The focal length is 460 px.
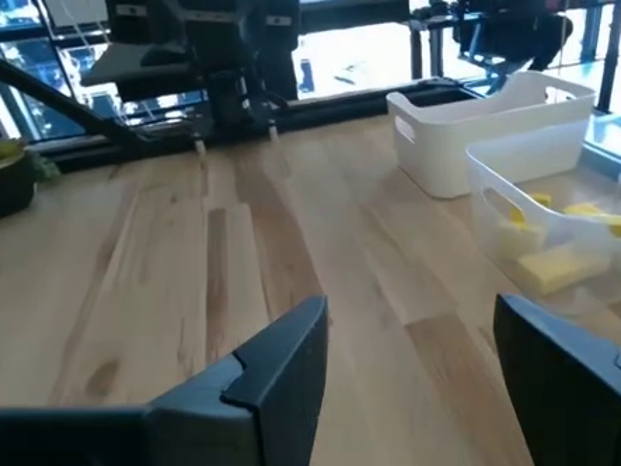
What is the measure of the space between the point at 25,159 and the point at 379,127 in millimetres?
451

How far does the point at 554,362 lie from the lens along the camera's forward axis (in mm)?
73

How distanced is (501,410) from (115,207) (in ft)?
1.565

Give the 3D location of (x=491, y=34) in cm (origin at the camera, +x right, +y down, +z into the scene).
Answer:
(107.5, -118.3, 257.4)

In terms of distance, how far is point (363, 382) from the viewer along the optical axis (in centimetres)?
26.9

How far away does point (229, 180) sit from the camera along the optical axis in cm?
58.2

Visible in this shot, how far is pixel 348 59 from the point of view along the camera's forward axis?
111.91 inches

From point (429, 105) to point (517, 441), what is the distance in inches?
24.45

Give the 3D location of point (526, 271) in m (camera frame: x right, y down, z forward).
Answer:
(0.155, 0.028, 0.308)

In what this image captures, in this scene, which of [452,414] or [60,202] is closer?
[452,414]

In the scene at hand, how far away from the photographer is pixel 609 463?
0.059 metres

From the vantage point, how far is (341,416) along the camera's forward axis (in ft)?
0.826

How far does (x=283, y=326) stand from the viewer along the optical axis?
0.088m

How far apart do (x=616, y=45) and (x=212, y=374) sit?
3789 mm

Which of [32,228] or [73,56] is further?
[73,56]

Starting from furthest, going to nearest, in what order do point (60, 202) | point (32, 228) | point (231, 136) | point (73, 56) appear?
point (73, 56), point (231, 136), point (60, 202), point (32, 228)

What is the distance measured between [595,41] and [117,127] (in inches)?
157.82

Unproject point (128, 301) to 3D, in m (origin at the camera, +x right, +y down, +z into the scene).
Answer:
(-0.144, 0.055, 0.387)

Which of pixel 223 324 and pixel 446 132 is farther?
pixel 446 132

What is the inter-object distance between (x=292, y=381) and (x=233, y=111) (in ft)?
2.154

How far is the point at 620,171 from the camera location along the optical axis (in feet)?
1.364

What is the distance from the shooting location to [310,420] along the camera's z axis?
3.47 inches

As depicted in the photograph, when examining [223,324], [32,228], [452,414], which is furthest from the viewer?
[32,228]
